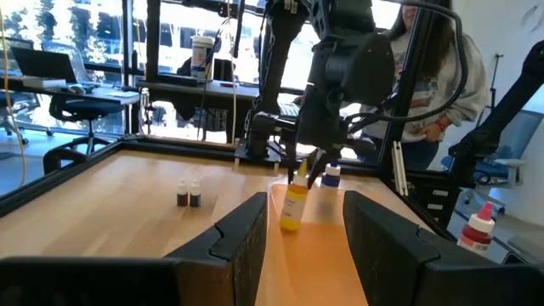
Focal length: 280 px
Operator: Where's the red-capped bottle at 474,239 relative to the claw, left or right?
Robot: Going by the photo, right.
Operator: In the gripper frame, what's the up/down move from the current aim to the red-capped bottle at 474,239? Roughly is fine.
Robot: Estimate: 18 cm down.
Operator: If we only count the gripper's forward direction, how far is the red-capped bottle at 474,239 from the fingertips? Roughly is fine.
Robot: Roughly 22 cm ahead of the tips.
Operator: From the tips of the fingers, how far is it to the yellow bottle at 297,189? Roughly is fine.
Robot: I'd put it at 32 cm.
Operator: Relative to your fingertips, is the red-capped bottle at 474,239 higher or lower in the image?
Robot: In the image, the red-capped bottle at 474,239 appears lower than the fingertips.
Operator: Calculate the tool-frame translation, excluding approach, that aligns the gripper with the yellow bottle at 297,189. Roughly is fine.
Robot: Go 3 cm right and 14 cm down.
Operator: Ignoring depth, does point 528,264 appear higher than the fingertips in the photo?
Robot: No.
